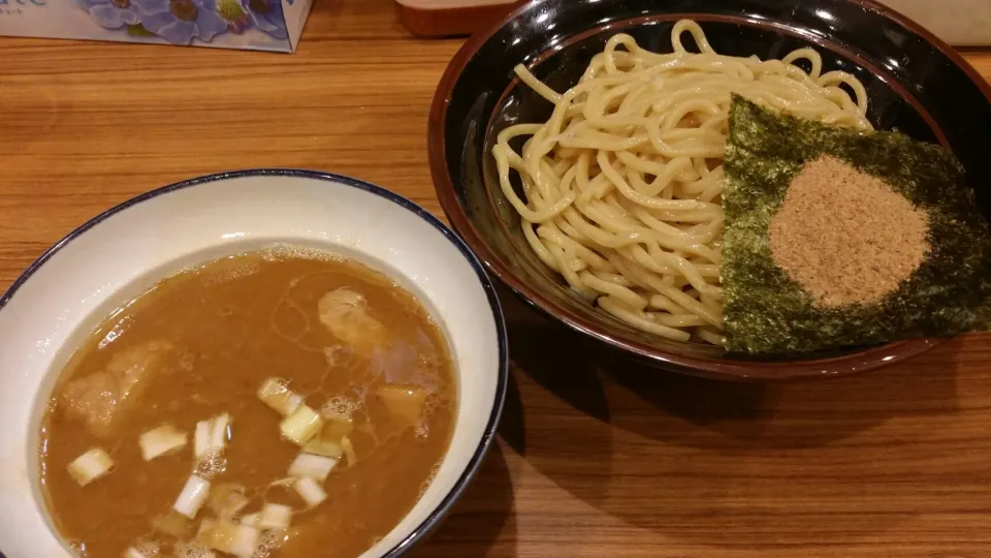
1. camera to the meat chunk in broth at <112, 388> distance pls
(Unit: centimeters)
About 33.1 centimeters
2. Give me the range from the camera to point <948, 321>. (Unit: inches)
About 13.1 inches
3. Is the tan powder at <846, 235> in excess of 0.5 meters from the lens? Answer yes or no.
No
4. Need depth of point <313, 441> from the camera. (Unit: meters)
About 0.319 meters
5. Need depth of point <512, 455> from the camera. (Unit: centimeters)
About 36.0 centimeters
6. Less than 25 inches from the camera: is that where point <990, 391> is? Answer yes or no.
Yes
